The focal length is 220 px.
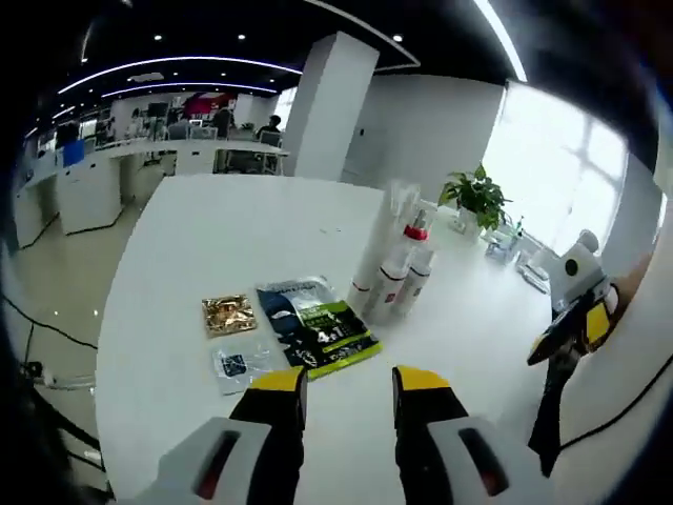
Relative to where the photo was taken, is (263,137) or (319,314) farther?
(263,137)

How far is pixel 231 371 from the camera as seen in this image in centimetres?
18.3

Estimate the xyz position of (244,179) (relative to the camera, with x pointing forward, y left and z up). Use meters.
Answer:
(0.771, 0.407, 0.347)

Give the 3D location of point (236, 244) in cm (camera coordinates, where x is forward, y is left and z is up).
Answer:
(37.5, 20.5, 4.1)

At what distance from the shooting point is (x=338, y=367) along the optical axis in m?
0.23

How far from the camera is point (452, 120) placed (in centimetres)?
213.4

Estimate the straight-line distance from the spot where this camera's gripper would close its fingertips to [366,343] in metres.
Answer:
0.15

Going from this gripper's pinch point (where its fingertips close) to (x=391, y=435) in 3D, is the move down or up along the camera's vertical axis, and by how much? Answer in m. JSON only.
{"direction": "down", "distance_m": 0.118}

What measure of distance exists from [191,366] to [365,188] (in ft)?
3.90

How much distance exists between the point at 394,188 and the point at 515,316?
50.4 centimetres

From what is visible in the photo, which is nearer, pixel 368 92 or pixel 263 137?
pixel 368 92

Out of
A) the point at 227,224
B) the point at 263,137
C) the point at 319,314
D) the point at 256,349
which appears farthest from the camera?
the point at 263,137

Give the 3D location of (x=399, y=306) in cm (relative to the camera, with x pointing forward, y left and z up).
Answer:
(32.7, -7.9, -6.1)

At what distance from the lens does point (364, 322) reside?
306 millimetres

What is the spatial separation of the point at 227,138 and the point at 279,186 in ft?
10.50

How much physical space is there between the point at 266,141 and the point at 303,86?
1576 mm

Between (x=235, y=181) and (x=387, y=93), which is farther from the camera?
(x=387, y=93)

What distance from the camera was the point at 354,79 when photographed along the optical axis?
6.770 ft

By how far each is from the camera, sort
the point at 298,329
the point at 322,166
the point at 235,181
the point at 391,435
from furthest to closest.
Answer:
the point at 322,166
the point at 235,181
the point at 298,329
the point at 391,435

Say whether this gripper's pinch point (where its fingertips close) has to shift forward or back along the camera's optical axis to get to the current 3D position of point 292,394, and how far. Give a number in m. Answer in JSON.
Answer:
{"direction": "back", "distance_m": 0.044}

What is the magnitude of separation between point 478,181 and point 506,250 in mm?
421

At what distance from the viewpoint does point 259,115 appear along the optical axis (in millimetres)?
4728

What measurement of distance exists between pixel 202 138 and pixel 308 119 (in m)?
1.75

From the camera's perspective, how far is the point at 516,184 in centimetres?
177.1

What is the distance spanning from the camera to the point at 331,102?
2159 millimetres

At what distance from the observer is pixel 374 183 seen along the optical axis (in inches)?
126.12

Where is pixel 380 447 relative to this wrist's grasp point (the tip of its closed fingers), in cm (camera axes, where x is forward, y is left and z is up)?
(3.4, -3.4, -12.2)
